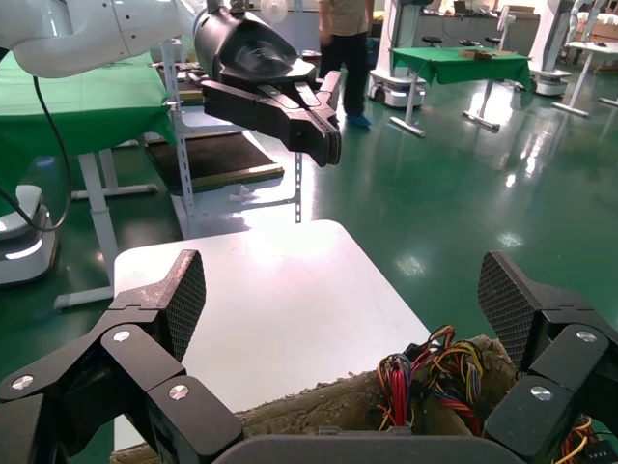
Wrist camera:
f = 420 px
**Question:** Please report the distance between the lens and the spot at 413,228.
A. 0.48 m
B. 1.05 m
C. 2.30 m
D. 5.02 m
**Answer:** C.

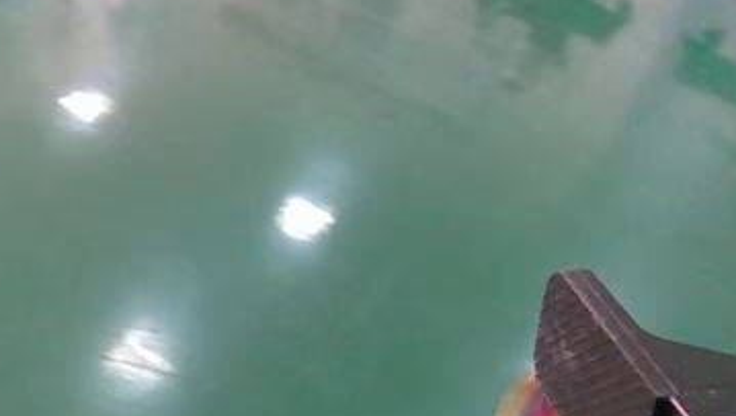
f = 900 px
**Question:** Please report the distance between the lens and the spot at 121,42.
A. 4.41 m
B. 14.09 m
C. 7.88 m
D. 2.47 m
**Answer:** D.

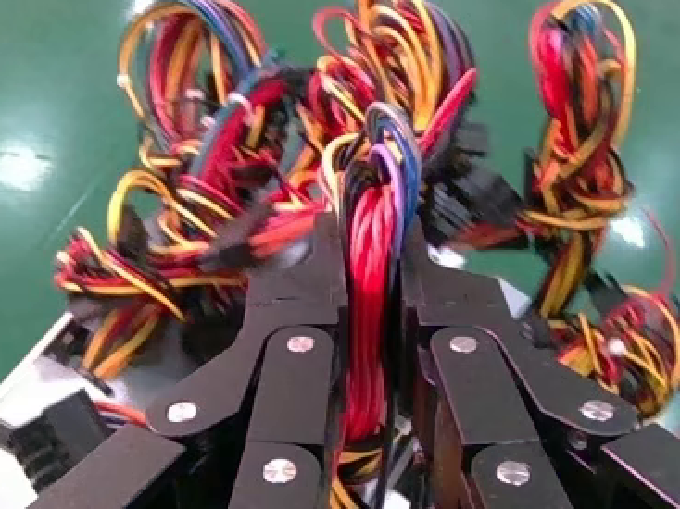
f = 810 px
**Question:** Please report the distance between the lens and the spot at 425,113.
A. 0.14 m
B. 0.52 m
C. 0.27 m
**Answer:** C.

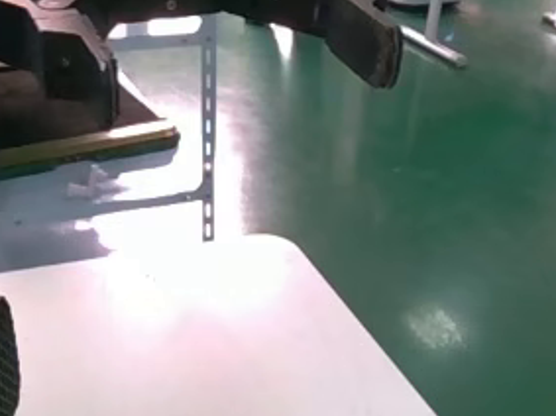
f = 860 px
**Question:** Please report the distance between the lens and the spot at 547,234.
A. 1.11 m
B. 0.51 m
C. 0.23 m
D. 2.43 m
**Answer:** D.

